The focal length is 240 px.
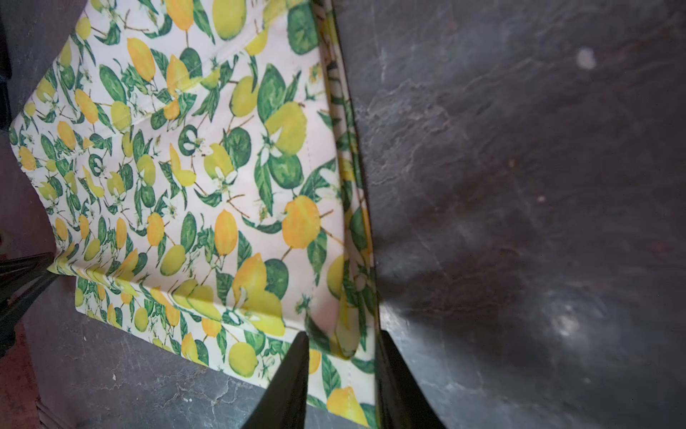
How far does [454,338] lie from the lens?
3.85 inches

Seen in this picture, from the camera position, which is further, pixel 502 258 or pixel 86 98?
pixel 86 98

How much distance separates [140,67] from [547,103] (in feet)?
0.707

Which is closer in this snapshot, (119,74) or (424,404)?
(424,404)

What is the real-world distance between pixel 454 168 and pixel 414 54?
0.143ft

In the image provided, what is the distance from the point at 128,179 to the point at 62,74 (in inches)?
3.73

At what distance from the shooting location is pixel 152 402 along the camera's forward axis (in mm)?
239

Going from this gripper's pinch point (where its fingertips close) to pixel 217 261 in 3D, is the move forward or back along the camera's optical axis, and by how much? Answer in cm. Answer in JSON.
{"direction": "forward", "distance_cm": 4.8}

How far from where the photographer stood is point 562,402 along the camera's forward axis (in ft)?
0.274

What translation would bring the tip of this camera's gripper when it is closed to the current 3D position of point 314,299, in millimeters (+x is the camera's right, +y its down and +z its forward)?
(-9, -15, 8)

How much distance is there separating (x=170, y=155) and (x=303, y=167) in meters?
0.103

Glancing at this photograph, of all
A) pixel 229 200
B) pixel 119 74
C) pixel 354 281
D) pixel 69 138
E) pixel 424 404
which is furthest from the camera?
pixel 69 138

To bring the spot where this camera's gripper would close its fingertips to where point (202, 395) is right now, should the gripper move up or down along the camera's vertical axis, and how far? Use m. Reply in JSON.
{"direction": "down", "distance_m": 0.090}

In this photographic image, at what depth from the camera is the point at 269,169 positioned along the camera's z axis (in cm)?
11.9

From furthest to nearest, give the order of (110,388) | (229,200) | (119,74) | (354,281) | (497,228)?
(110,388) > (119,74) > (229,200) > (354,281) > (497,228)

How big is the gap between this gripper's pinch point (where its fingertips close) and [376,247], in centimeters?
4.1

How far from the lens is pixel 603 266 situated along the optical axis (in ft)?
0.245

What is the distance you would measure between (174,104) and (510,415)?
0.224 metres

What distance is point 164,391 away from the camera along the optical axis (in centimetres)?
22.4

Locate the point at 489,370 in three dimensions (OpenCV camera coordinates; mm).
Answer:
(59, 58, 93)

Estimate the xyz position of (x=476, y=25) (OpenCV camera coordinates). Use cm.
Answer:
(4.8, -5.9, 8.2)

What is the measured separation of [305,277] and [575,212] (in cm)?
10.0

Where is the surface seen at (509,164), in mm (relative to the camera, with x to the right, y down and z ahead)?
(59, -14, 83)

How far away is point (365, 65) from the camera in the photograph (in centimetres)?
10.2

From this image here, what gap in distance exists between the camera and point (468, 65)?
0.085m

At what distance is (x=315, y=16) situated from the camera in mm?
102

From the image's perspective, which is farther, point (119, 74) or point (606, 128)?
point (119, 74)
